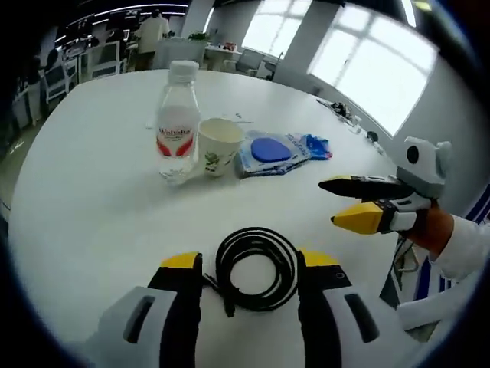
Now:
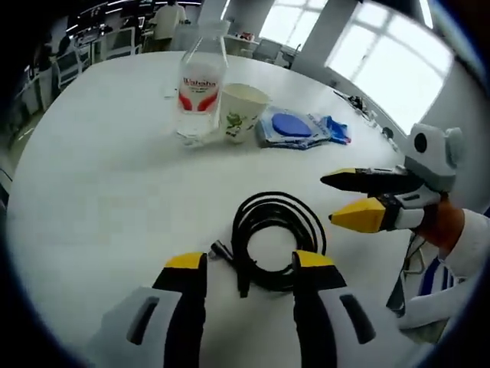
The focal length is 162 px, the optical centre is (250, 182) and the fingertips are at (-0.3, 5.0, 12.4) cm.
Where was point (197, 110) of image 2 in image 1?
[175, 155]
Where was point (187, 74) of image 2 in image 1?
[162, 124]
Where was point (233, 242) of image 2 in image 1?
[218, 273]
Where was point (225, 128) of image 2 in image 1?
[204, 164]
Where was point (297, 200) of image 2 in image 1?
[275, 233]
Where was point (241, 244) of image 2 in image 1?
[225, 274]
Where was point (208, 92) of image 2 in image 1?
[183, 139]
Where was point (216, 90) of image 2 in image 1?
[191, 136]
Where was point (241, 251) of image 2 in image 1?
[225, 280]
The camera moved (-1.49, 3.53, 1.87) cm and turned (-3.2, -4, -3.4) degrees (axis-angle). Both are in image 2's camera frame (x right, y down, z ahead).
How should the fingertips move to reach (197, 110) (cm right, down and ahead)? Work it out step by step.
In image 1: (175, 155)
Lens distortion: too large to triangulate
Depth ≈ 16.8 cm
Right of the camera ≈ -6.2 cm
Down from the camera ≈ -8.3 cm
From the fingertips = (right, down, depth) - fingertips = (-6.2, -8.3, 16.8) - (-0.3, 5.0, 12.4) = (-5.9, -13.3, 4.4) cm
If I closed now, would that point be between the fingertips? no
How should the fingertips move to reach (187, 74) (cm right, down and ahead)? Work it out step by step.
In image 1: (162, 124)
Lens distortion: too large to triangulate
Depth ≈ 13.1 cm
Right of the camera ≈ -6.5 cm
Down from the camera ≈ -11.1 cm
From the fingertips = (right, down, depth) - fingertips = (-6.5, -11.1, 13.1) - (-0.3, 5.0, 12.4) = (-6.2, -16.1, 0.7) cm
If I closed now, would that point be between the fingertips? no
